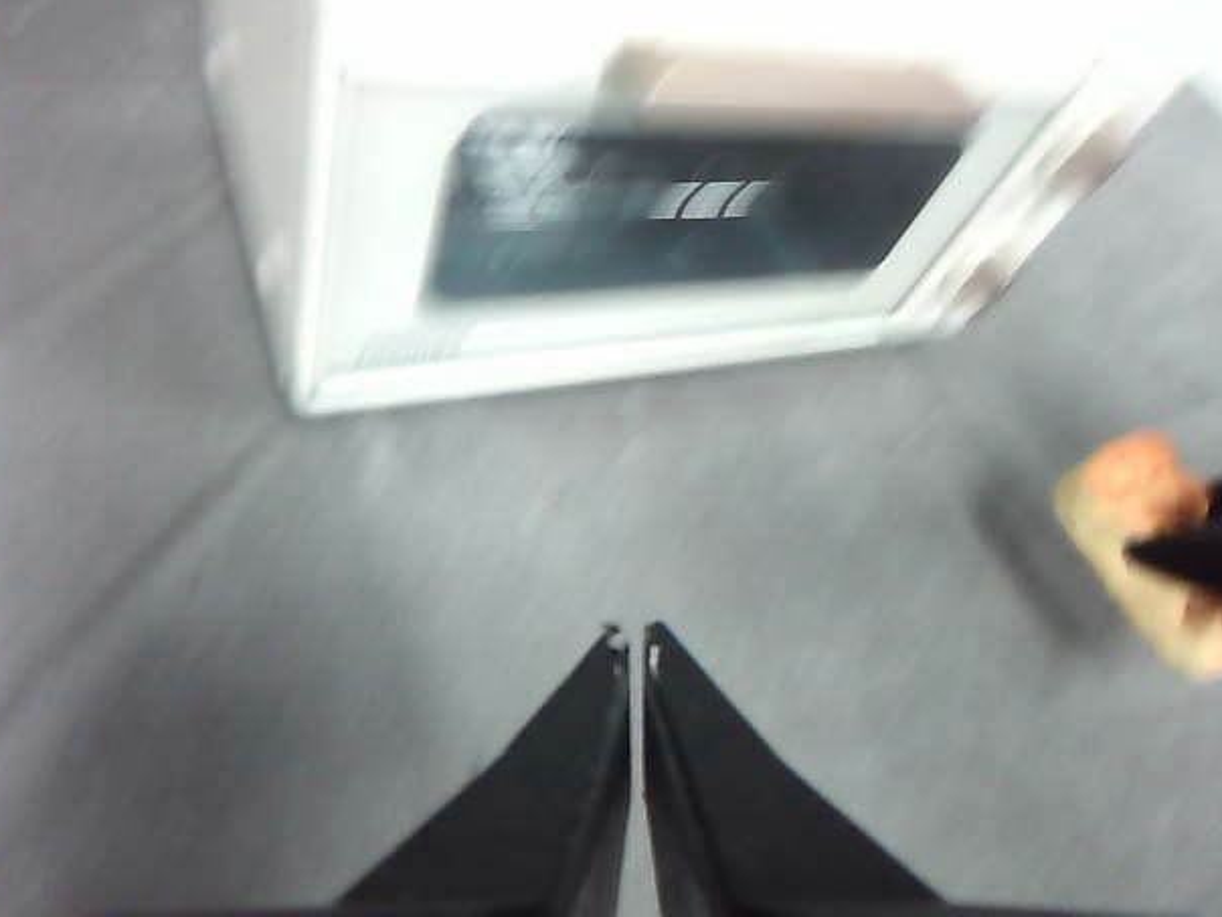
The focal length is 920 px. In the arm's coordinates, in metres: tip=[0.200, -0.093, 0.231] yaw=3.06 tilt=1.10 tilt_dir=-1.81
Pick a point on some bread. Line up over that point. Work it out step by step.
Bread: pixel (1117, 533)
Where the gripper would land: below the image
Offset right in the image ~ 0.248 m
Offset up in the image ~ 0.155 m
Image right, in the arm's axes = (cos(yaw), sin(yaw)) = (cos(3.06), sin(3.06)) = (-0.997, 0.082)
Image up, in the arm's axes = (-sin(yaw), cos(yaw)) = (-0.082, -0.997)
Move = offset right * image right + offset up * image up = 0.248 * (-0.997, 0.082) + 0.155 * (-0.082, -0.997) = (-0.260, -0.134) m
New position = tip + move = (0.200, -0.093) + (-0.260, -0.134) = (-0.060, -0.227) m
Length of the move = sqrt((-0.260)**2 + (-0.134)**2) = 0.292 m
Already lined up (within 0.02 m)? 0.292 >= 0.02, so no
